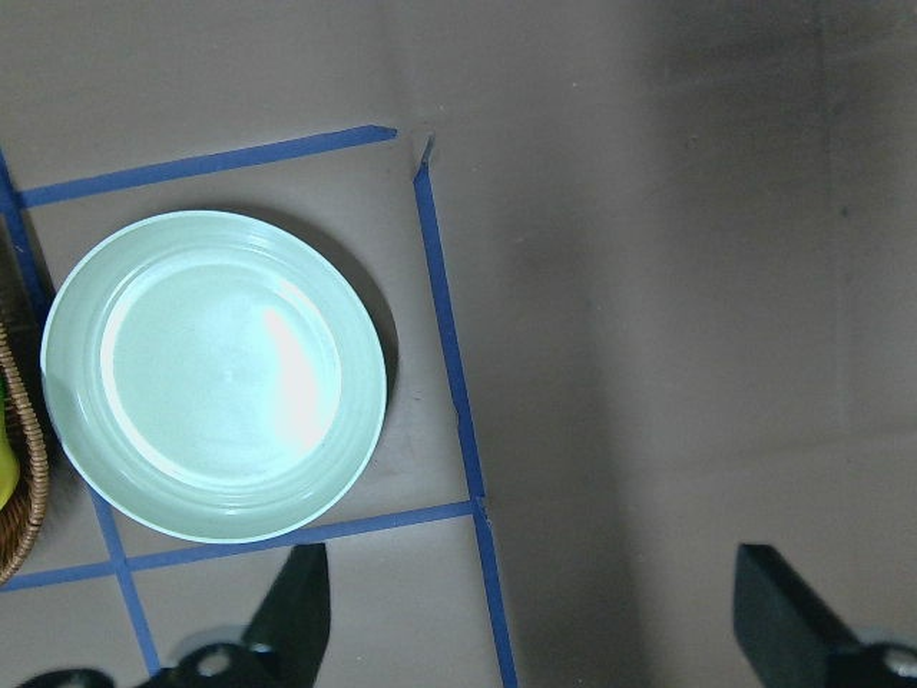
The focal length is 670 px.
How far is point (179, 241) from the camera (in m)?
0.382
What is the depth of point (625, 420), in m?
0.426
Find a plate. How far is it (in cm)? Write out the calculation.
Position in the image: (215, 369)
Edge pixels: (43, 376), (384, 376)
Size in the image = 384 - 43 = 341 px
Physical size: about 19.5 cm
Distance from the camera = focal length * physical size / size in the image = 670 * 19.5 / 341 = 38.3 cm
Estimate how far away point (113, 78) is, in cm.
37.0
